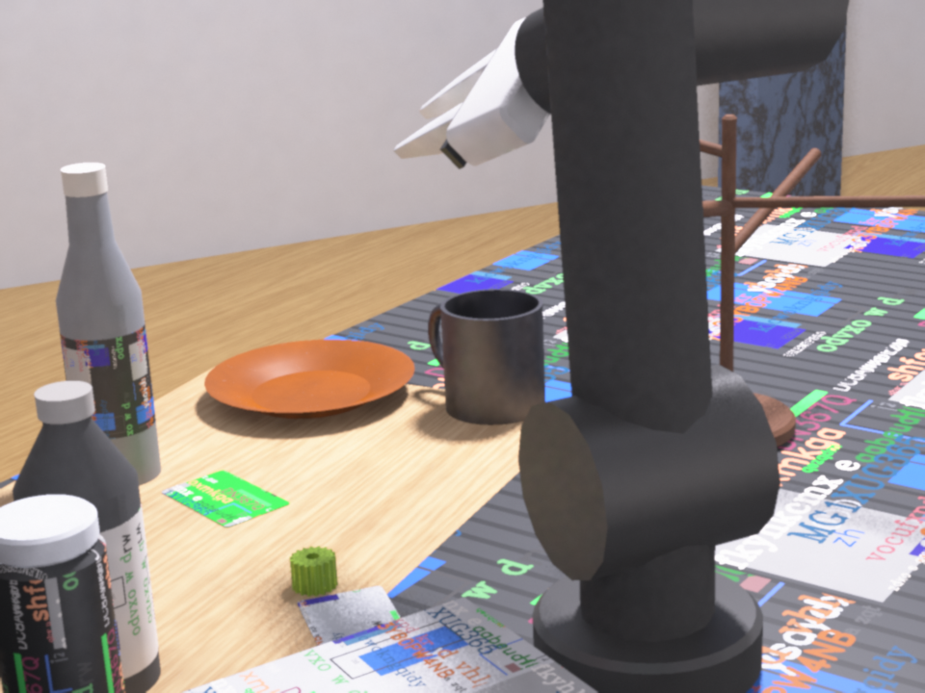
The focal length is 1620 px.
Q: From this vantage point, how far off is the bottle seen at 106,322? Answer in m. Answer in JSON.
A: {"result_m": 1.125}
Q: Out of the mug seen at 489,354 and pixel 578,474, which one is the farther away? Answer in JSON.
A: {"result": "mug seen at 489,354"}
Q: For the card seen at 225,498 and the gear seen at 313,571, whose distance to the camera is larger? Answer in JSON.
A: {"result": "card"}
